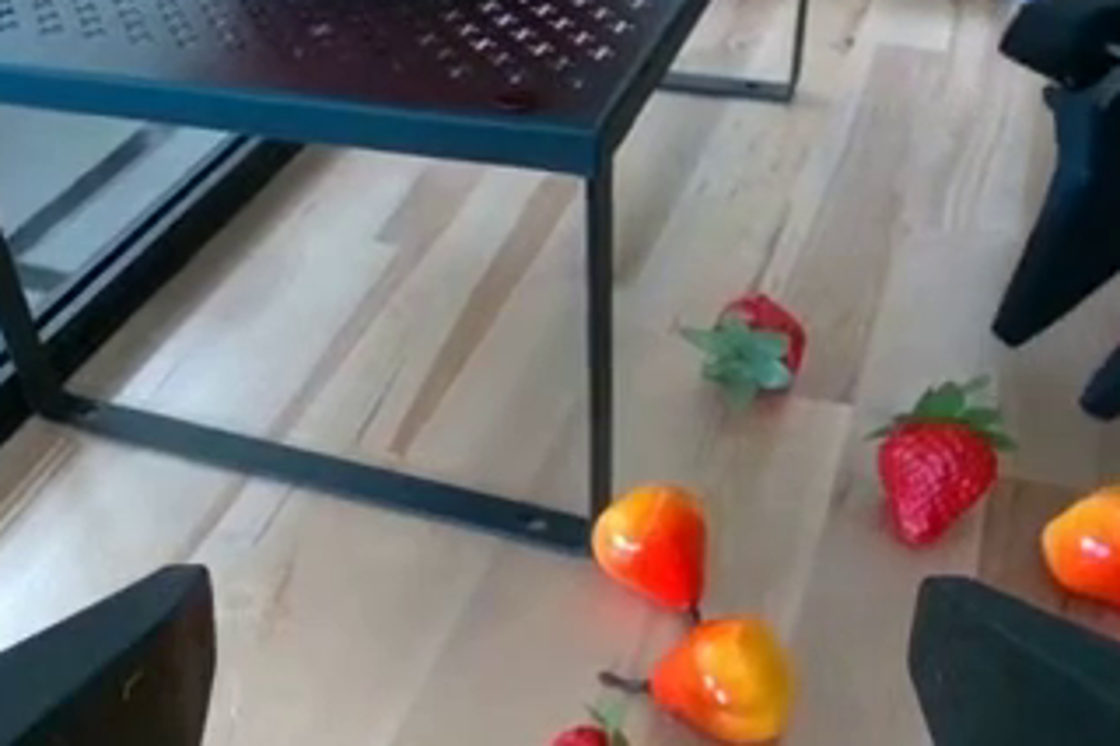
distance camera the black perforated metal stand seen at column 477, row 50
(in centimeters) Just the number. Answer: 28.8
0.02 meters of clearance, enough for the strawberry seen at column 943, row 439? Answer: no
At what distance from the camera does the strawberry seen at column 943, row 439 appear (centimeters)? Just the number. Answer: 32.5
